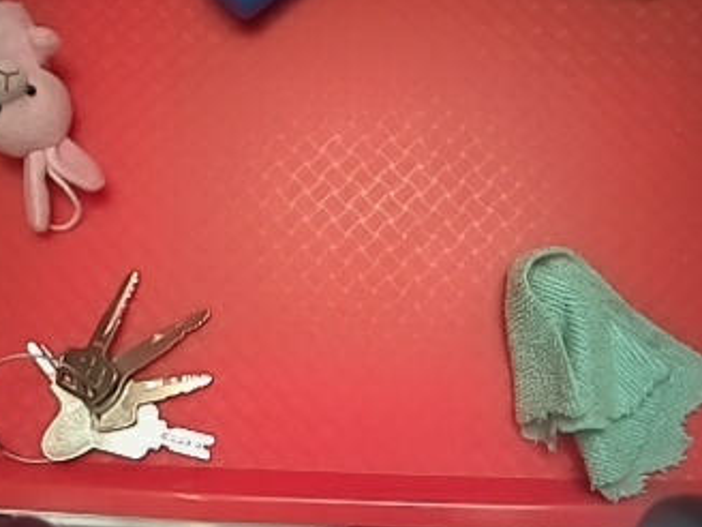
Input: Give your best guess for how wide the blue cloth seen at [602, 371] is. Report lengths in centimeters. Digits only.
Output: 6.5
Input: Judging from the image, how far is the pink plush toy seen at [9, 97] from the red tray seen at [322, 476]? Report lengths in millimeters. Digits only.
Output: 199
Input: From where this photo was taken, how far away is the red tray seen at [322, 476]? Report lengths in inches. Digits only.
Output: 11.3
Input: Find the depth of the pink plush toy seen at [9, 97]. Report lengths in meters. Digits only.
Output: 0.280
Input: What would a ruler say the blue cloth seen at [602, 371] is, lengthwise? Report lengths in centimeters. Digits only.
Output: 9.4
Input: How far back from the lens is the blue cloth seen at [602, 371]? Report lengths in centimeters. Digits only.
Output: 26.8
